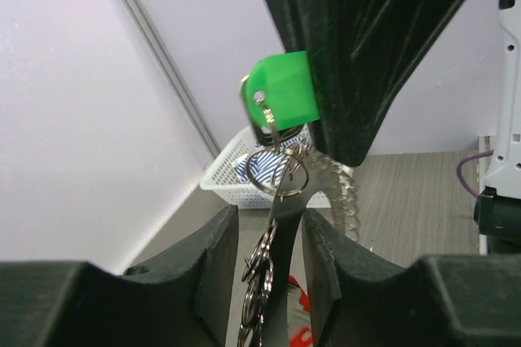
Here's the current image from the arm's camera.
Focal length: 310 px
Sliding the basket seen at [243, 195] over to the green key would move it in the image in this vertical direction: up.
Pushing the basket seen at [243, 195] to the green key moves it, in depth from the camera, closer
